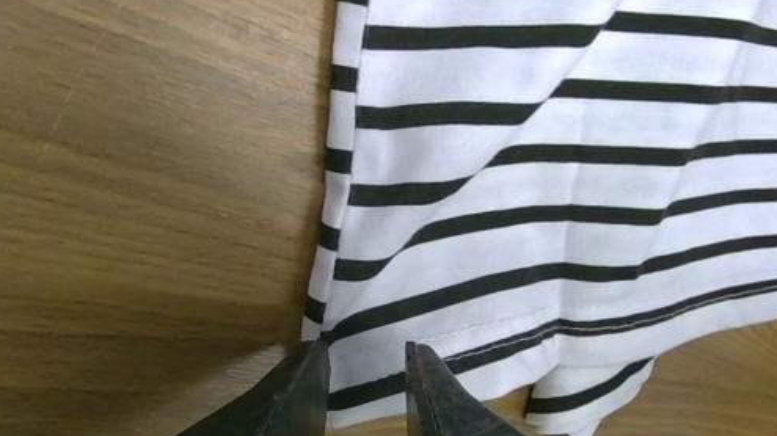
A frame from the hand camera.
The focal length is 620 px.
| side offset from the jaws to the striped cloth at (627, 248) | right: 3 in |
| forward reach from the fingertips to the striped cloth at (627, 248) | 2 in |
